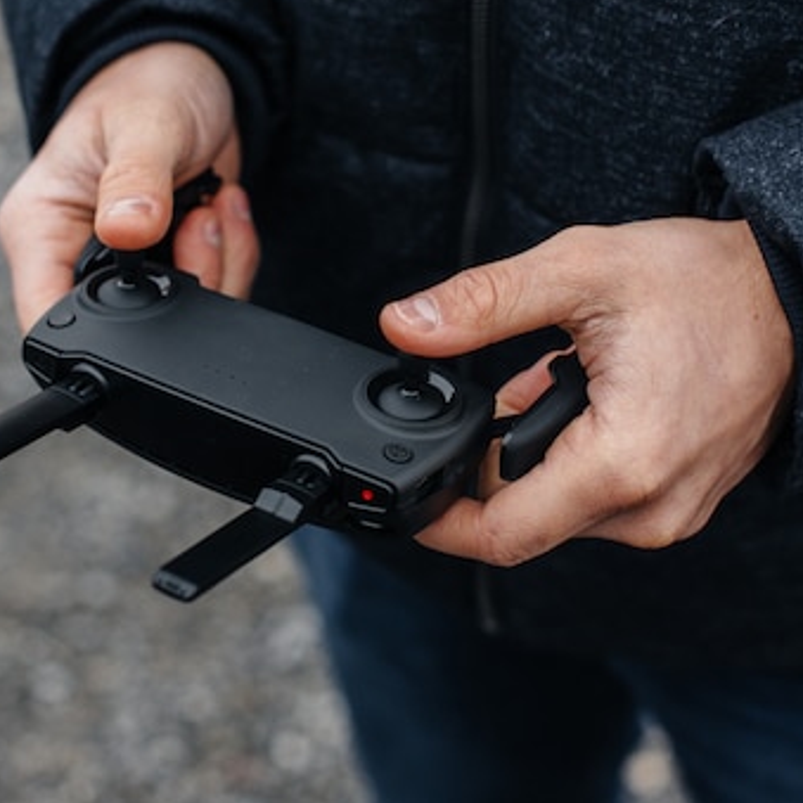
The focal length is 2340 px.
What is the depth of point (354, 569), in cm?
87.8
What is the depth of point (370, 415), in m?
0.634
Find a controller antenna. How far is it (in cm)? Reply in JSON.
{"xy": [22, 425], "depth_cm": 63.1}
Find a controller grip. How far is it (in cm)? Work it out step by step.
Location: (543, 418)
Endpoints: (503, 477), (581, 363)
Size in pixels = √((581 − 503)² + (477 − 363)²) = 138 px
Real size ≈ 3.7 cm
Distance from the camera = focal length × real size ÷ size in pixels = 2340 × 3.7 ÷ 138 = 62.7 cm
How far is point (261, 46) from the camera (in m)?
0.760
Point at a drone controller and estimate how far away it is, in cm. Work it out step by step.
Location: (254, 410)
Endpoints: (31, 373), (538, 458)
Size in pixels = √((538 − 31)² + (458 − 373)²) = 514 px
Real size ≈ 14.1 cm
Distance from the camera = focal length × real size ÷ size in pixels = 2340 × 14.1 ÷ 514 = 64.2 cm
